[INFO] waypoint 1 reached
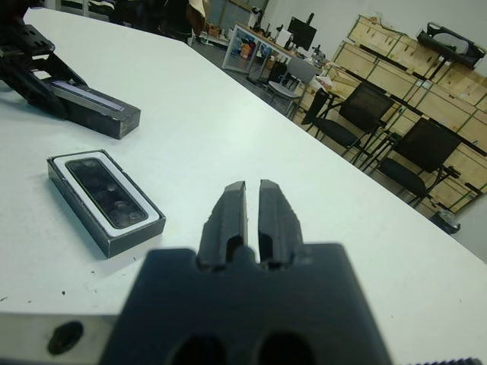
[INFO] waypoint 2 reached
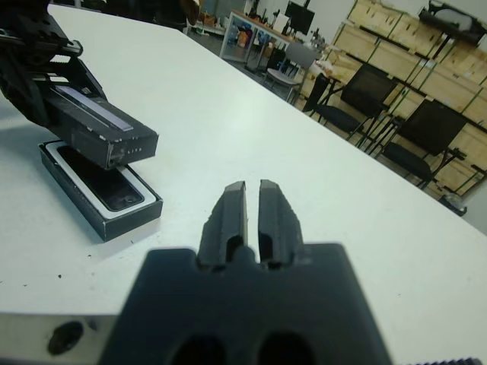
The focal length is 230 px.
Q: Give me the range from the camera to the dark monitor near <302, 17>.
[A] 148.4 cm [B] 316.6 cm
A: B
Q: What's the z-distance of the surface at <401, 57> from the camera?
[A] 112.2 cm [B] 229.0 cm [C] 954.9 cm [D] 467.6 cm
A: B
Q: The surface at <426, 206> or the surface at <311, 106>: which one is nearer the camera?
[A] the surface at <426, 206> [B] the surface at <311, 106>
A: A
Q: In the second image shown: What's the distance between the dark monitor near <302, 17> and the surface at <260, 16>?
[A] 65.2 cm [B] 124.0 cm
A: A
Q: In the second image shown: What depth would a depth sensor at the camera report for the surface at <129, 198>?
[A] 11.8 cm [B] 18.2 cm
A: B
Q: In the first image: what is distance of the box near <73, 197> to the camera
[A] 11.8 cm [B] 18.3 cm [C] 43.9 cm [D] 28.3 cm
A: B
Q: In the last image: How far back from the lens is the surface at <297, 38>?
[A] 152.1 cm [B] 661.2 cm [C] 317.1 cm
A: C
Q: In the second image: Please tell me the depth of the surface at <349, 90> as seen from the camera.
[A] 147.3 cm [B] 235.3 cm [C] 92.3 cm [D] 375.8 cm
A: B
